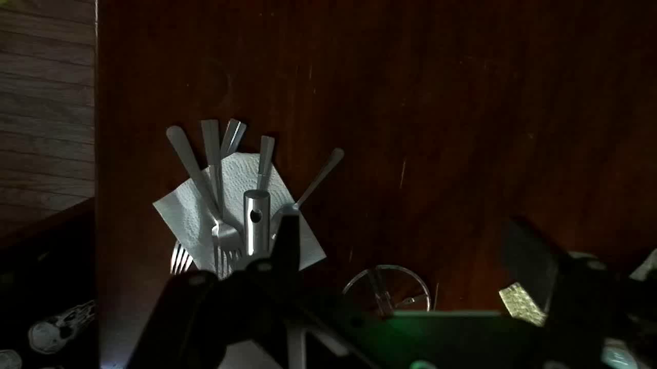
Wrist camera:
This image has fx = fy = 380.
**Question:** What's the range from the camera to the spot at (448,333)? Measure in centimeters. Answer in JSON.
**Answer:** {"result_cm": 9.0}

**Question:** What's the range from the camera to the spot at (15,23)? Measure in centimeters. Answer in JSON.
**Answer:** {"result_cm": 112.4}

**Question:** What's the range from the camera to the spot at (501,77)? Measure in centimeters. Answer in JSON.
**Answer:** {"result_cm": 44.1}

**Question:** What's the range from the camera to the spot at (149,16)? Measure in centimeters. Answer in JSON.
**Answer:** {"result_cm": 39.7}

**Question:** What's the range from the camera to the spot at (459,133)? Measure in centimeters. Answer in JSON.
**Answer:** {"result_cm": 45.3}

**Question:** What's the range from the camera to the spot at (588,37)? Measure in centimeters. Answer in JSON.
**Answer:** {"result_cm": 43.8}

